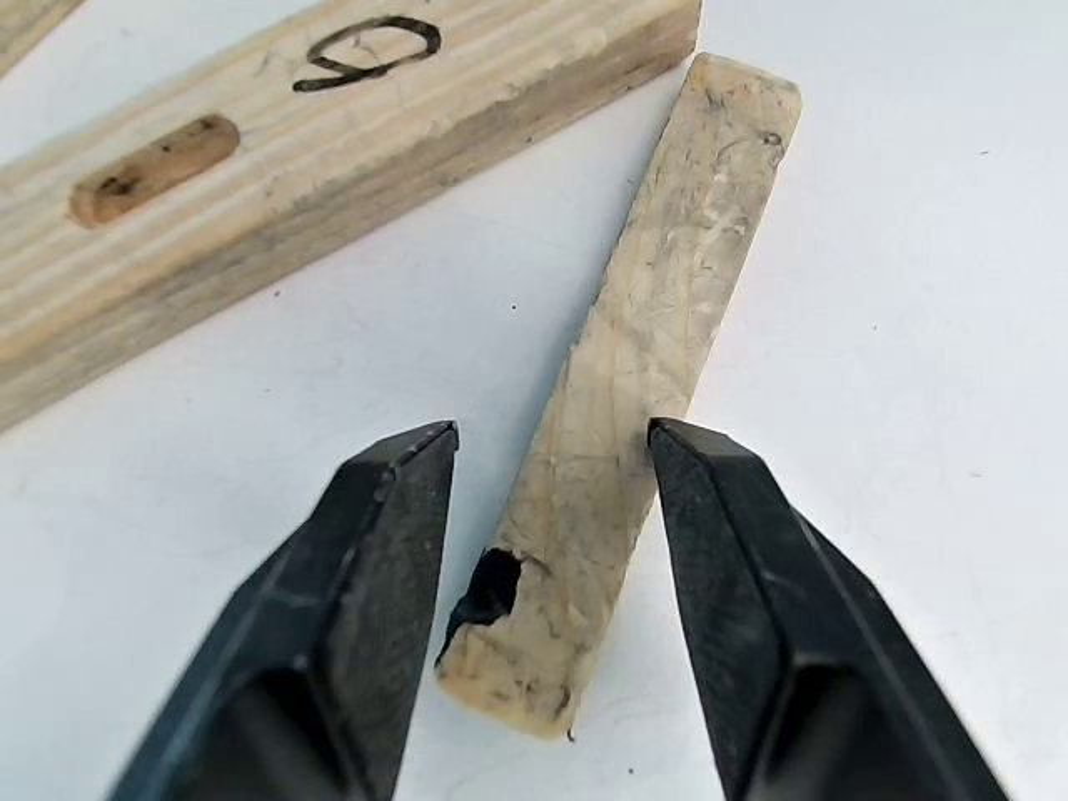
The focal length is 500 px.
Pick the farther one: the stick at pixel (528, 624) or the oval mortise.
The oval mortise is deeper.

From end to end, how long is the oval mortise?
It's about 3.9 centimeters long.

From end to end, how long is the stick at pixel (528, 624)?
I'd put the stick at pixel (528, 624) at 14.8 centimeters.

